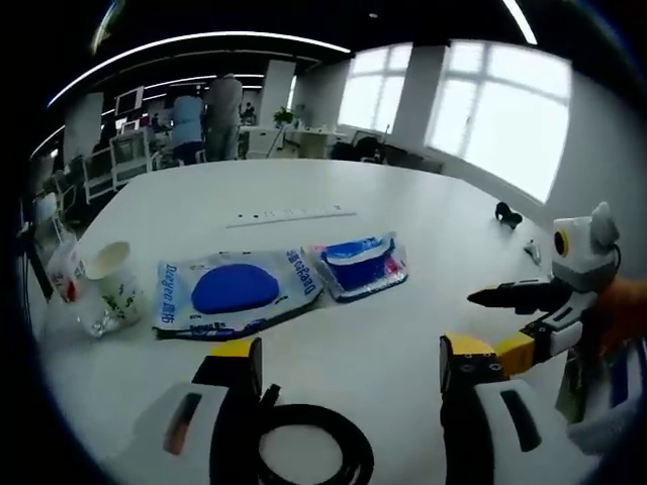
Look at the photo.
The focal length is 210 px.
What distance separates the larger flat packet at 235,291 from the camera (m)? around 0.228 m
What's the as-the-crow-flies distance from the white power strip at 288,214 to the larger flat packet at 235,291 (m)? around 0.249 m
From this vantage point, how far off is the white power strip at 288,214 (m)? around 0.443 m
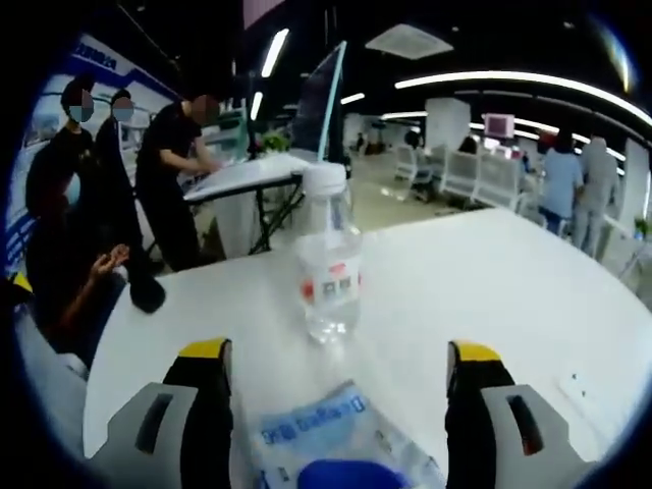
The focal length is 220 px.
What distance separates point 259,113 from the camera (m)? around 3.854 m
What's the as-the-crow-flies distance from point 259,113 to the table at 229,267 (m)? around 4.849 m
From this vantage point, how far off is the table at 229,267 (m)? around 0.357 m
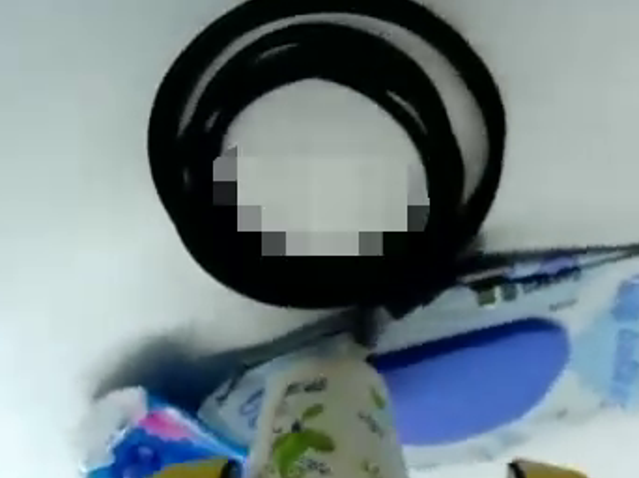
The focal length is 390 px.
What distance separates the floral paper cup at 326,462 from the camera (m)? around 0.107 m
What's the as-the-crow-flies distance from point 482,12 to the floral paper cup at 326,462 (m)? around 0.146 m
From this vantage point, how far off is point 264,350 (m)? around 0.169 m
